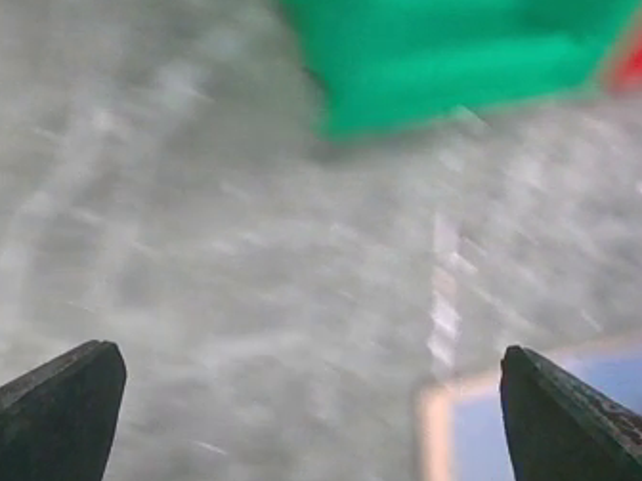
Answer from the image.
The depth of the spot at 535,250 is 0.34 meters.
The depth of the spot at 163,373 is 0.27 meters.
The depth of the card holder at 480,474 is 0.34 meters.
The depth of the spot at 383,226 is 0.30 meters.
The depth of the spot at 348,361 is 0.30 meters.
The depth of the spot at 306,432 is 0.30 meters.
